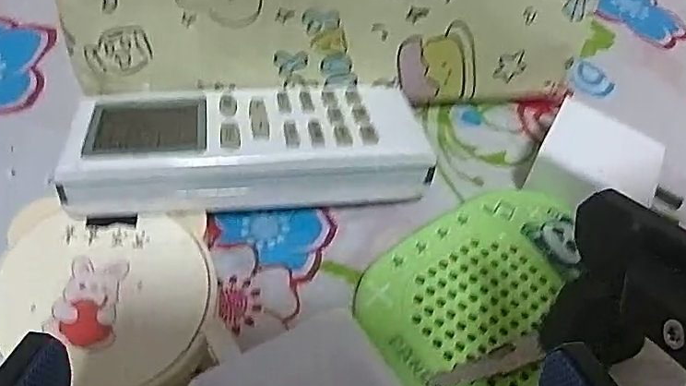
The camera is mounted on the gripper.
Prompt: Scanning the photo from its right edge to its left, does the centre come after or before the white remote?
A. after
B. before
Response: B.

Prompt: Pushing the white remote leftward: does that bring it nearer the image centre?
A. yes
B. no
Response: B.

